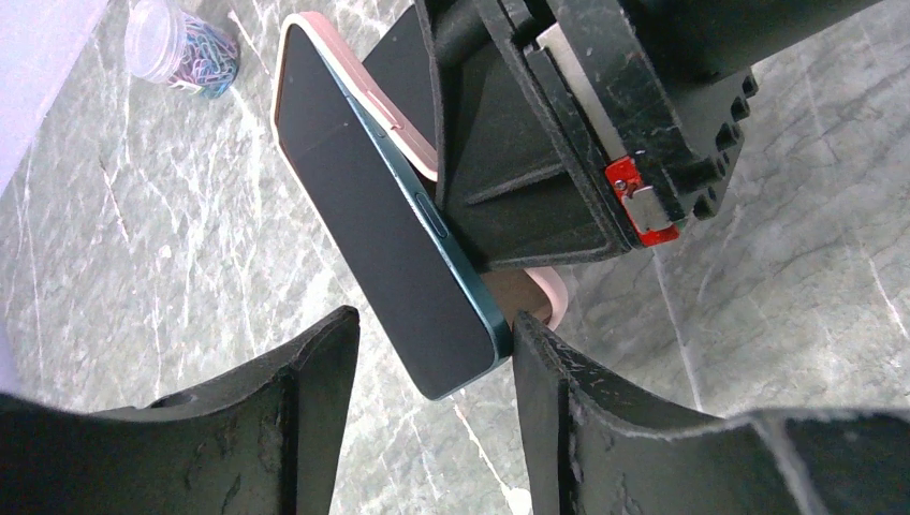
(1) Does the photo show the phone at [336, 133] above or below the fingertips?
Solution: above
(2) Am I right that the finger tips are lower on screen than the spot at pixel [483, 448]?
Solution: no
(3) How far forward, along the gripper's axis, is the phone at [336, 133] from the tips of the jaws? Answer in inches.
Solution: 2.5 in
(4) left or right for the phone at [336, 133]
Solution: left
